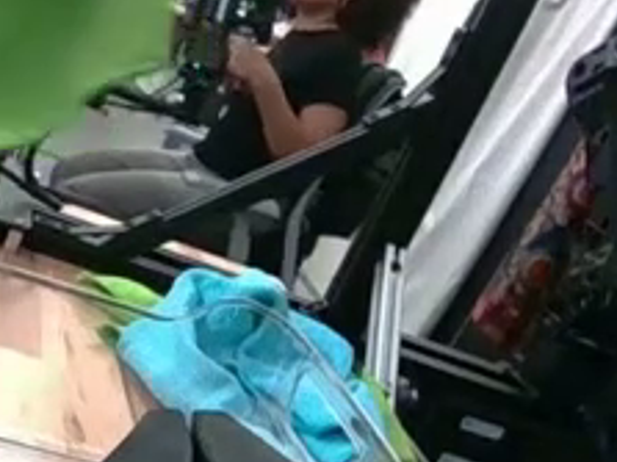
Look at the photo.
Prompt: From the camera, how far is the point at column 89, row 316? Give it in cm. A rough figure will do.
Response: 65

Prompt: Estimate how far from the lens the point at column 576, row 195 is. Give it in cm. A rough figure will do.
Response: 289

Prompt: The point at column 23, row 435 is how far from the camera? Give it in cm. A rough figure will do.
Response: 45

Prompt: How far is the point at column 496, row 297 from where the picture was taken? Give it in cm. A rough figure will do.
Response: 301

Prompt: Does the camera see the point at column 366, row 167 at a greater distance than the point at column 457, row 327? Return a boolean.
Response: false

Prompt: Compute the depth of the point at column 380, row 361 in camera coordinates. Give it in cm. A rough figure will do.
Response: 77

Prompt: From the point at column 576, row 195, how far is the point at column 457, row 327? Give it in cm. A rough figure will do.
Response: 67

